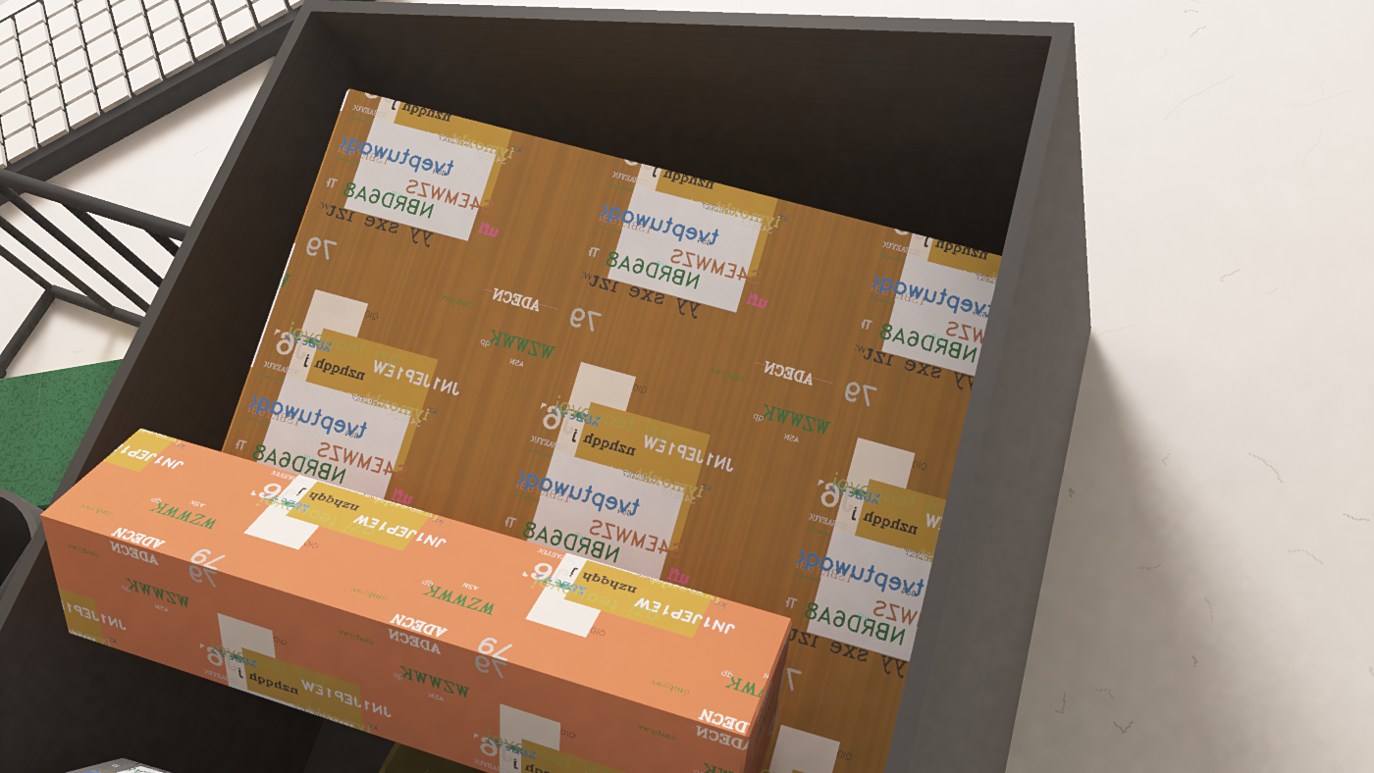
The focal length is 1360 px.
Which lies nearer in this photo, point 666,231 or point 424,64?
point 666,231

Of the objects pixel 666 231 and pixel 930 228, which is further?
pixel 930 228

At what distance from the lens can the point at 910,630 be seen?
364 mm

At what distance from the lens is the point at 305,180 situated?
0.477 m

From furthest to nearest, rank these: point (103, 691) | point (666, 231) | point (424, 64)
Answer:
1. point (424, 64)
2. point (103, 691)
3. point (666, 231)

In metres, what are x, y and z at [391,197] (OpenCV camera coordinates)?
(-0.086, -0.055, 0.394)

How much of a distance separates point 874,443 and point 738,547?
4.7 centimetres

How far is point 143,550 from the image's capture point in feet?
1.108

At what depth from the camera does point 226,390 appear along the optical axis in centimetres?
45.4

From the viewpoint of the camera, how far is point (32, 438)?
594 millimetres

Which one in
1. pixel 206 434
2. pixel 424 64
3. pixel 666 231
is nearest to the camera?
pixel 666 231

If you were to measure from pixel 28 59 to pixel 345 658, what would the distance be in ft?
1.849

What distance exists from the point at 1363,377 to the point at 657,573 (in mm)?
275

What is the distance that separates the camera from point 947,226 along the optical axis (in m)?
0.474

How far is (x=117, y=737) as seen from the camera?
1.406ft

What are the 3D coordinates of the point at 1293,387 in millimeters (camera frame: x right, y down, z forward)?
(216, 1, 486)

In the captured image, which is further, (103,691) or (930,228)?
(930,228)

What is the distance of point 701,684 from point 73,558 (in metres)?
0.166

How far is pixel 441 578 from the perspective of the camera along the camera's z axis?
33.7 cm

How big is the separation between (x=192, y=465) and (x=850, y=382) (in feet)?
0.588

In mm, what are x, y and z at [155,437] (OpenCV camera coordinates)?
(-145, 14, 373)

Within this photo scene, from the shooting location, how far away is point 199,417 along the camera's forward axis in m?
0.444

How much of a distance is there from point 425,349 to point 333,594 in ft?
0.274
